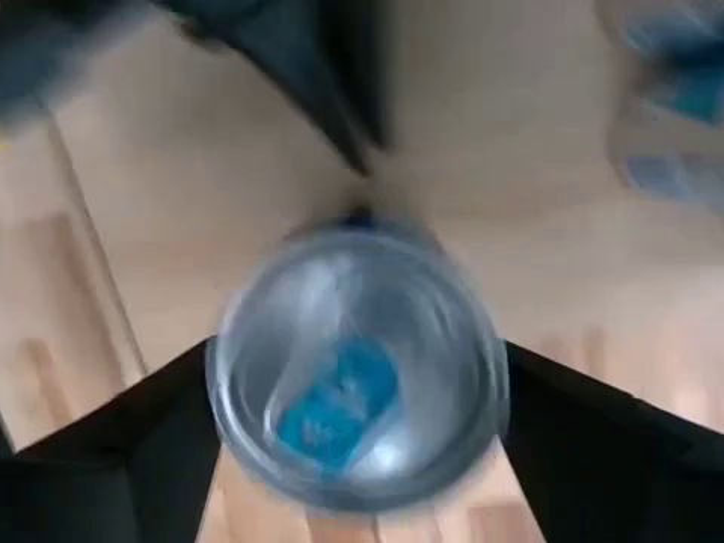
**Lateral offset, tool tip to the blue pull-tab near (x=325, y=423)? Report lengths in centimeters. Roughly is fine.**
1 left

